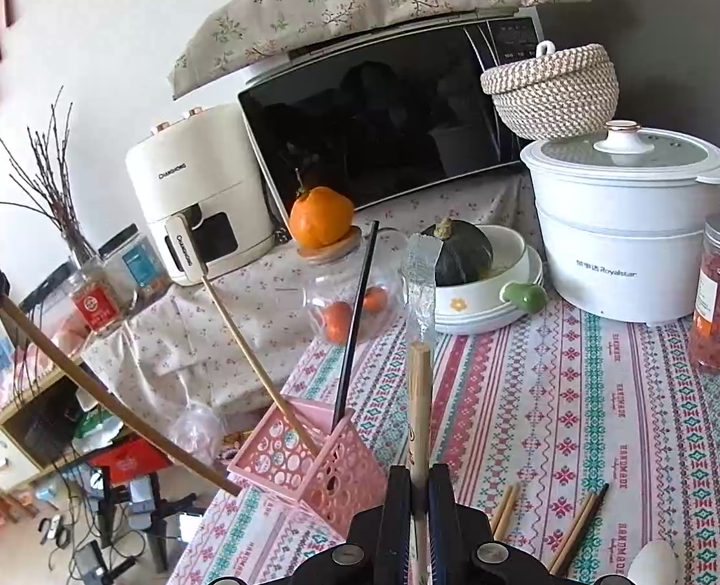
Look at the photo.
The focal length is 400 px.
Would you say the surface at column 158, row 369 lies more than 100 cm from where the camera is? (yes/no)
No.
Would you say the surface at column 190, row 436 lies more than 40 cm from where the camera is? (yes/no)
Yes.
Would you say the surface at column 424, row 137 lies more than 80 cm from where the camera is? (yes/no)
No.
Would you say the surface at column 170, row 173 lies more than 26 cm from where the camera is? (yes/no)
Yes.
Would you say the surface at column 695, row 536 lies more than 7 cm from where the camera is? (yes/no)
Yes.
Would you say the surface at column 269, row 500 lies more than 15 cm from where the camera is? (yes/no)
Yes.
